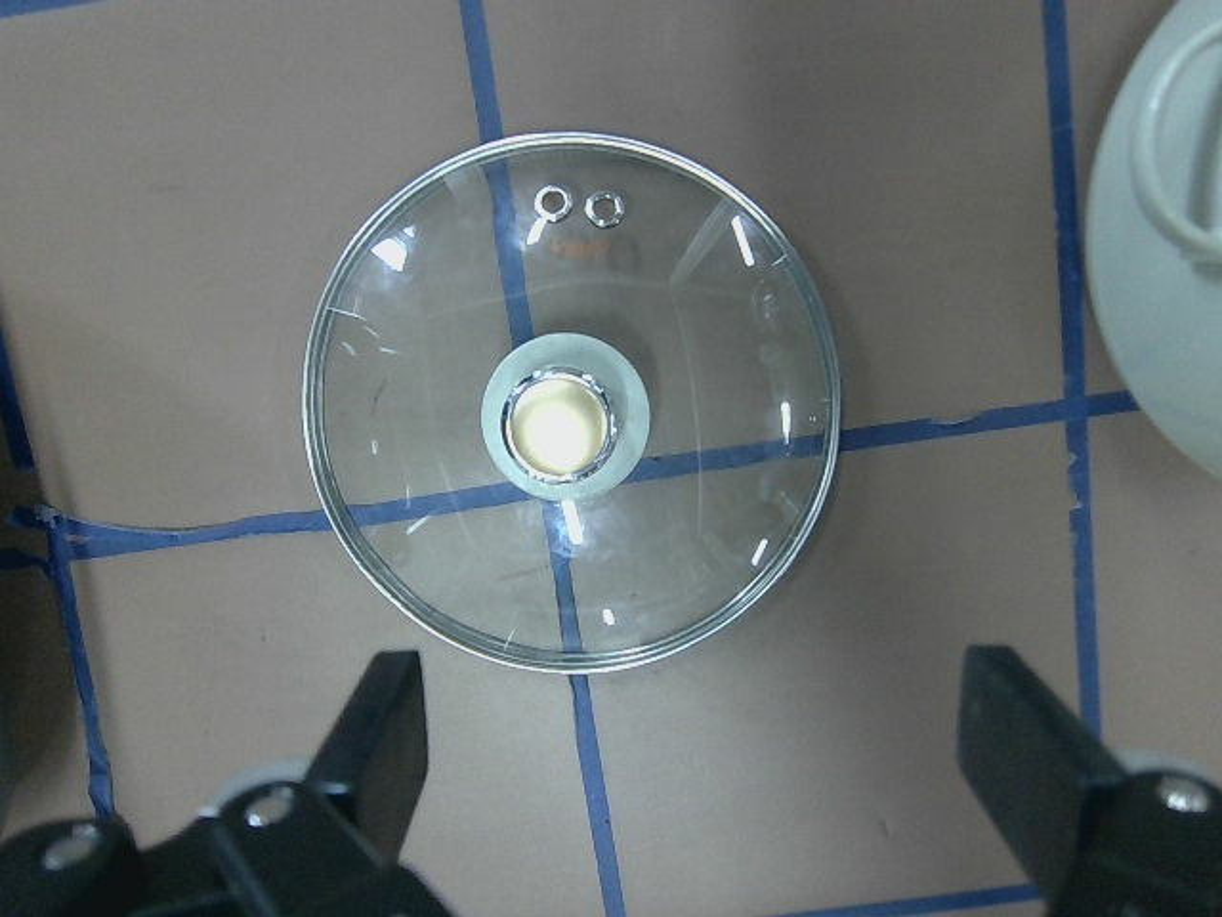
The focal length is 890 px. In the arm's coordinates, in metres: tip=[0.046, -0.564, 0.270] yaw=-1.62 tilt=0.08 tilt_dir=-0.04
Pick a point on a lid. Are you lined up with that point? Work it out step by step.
Lid: pixel (575, 381)
Where the gripper would land: (665, 471)
Gap right in the image ≈ -0.035 m
Gap up in the image ≈ 0.044 m
Image right, in the arm's axes = (cos(yaw), sin(yaw)) = (cos(-1.62), sin(-1.62)) = (-0.049, -0.999)
Image up, in the arm's axes = (-sin(yaw), cos(yaw)) = (0.999, -0.049)
Move = gap right × image right + gap up × image up = -0.035 × (-0.049, -0.999) + 0.044 × (0.999, -0.049) = (0.046, 0.033) m
New position = tip + move = (0.046, -0.564) + (0.046, 0.033) = (0.092, -0.531) m
Length of the move = √(0.046² + 0.033²) = 0.057 m
Lined up (within 0.02 m)? 0.057 ≥ 0.02, so no
